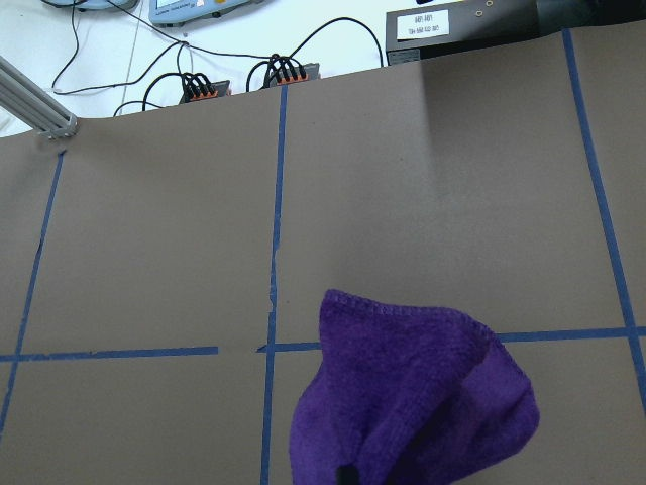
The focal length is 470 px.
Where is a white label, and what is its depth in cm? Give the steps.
Location: (427, 24)
Edge pixels: (398, 28), (448, 22)
Span in pixels = √((448 − 398)² + (28 − 22)²) = 50 px
Real span ≈ 7.7 cm
Distance = focal length × real span ÷ span in pixels = 470 × 7.7 ÷ 50 = 72.4 cm
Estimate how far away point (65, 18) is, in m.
1.107
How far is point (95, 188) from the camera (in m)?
0.749
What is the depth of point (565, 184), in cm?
55.5
